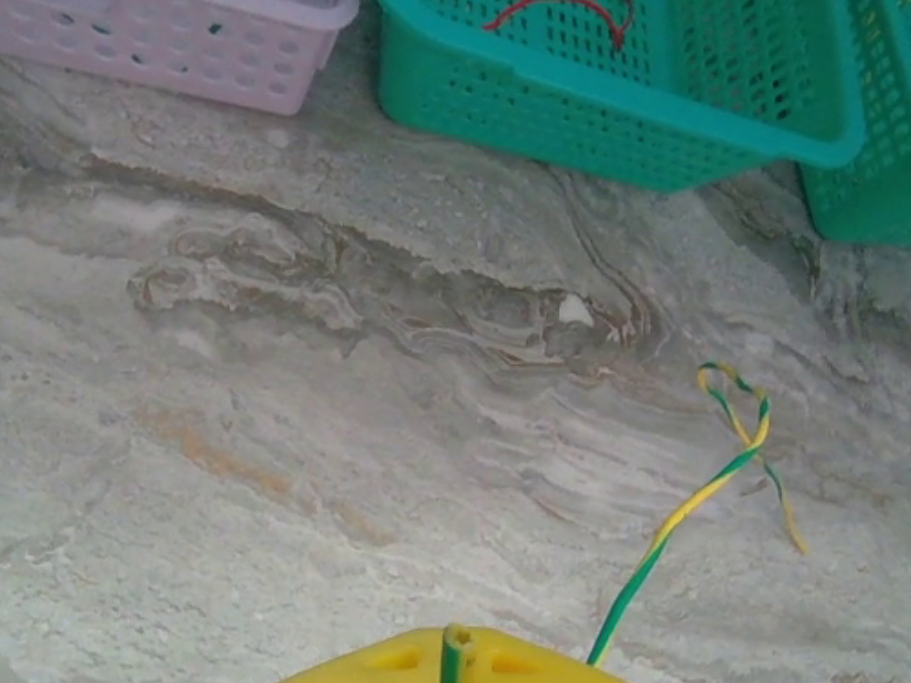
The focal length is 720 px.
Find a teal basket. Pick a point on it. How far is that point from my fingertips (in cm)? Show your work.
Where the fingertips would meet: pixel (452, 670), depth ≈ 9.3 cm
Teal basket: pixel (727, 81), depth ≈ 42.8 cm
Forward = object depth - fingertip depth = 42.8 - 9.3 = 33.5 cm
Right of the fingertips ≈ 17.1 cm
Down from the fingertips ≈ -22.9 cm
Distance = √(forward² + right² + down²) = √(33.5² + 17.1² + (-22.9)²) = 44.0 cm
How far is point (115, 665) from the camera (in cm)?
27.3
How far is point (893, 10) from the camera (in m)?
0.395
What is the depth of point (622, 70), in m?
0.450
